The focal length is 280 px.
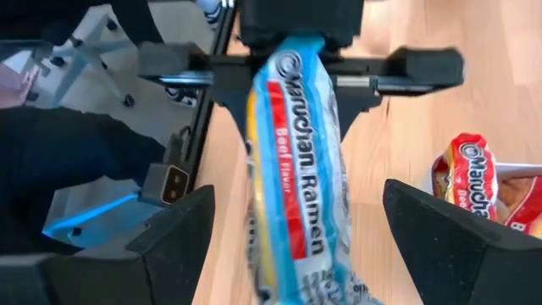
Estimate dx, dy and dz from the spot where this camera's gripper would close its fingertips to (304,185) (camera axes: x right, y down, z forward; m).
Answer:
(0.001, -0.008, -0.016)

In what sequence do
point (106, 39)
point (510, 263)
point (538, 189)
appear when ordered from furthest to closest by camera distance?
1. point (106, 39)
2. point (538, 189)
3. point (510, 263)

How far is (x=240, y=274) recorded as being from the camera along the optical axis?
295mm

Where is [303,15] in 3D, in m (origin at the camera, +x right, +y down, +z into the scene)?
(0.017, -0.068, 0.134)

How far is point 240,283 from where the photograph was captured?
11.47 inches

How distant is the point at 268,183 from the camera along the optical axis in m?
0.093

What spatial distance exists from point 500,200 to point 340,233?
0.241 m

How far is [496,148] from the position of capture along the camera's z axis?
303 millimetres

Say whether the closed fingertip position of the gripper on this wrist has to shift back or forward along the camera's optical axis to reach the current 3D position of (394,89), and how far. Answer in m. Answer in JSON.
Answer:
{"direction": "forward", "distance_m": 0.049}

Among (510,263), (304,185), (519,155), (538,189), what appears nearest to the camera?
(510,263)

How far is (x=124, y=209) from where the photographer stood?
4.120 ft

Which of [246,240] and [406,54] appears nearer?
[406,54]

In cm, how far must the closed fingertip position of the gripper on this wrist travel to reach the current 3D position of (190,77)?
10.3

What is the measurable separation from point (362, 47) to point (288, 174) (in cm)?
35.1

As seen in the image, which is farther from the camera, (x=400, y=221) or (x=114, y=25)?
(x=114, y=25)

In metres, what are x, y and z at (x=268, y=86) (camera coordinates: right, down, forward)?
(0.000, -0.026, 0.106)

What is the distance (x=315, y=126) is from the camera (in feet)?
0.335

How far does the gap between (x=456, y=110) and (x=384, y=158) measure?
0.106 m

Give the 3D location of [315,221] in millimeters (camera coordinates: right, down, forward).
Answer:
(15, 22, 90)

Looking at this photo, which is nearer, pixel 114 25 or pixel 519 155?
pixel 519 155

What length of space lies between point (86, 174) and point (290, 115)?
85.3 cm

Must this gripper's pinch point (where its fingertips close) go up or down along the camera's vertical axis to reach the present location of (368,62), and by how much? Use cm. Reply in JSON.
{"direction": "up", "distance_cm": 7.1}

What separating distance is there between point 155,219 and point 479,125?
36.9 cm

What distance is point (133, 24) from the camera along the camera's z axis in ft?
3.265

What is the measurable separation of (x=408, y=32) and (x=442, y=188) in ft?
0.858

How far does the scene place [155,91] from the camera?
145.3 cm

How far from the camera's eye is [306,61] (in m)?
0.116
